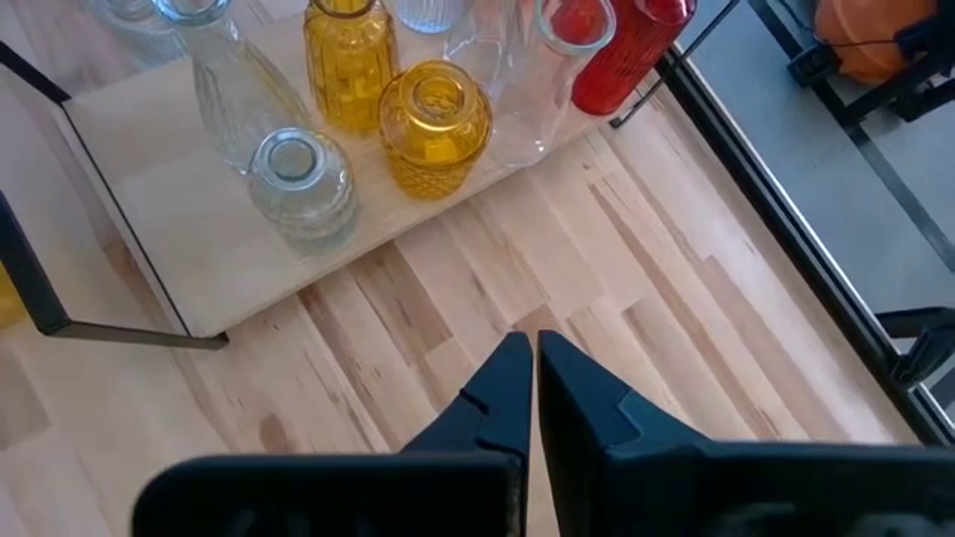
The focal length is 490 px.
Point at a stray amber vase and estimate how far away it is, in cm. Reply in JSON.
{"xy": [436, 106], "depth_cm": 28.6}
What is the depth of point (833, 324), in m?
0.468
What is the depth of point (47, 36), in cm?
39.0
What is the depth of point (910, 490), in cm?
3.5
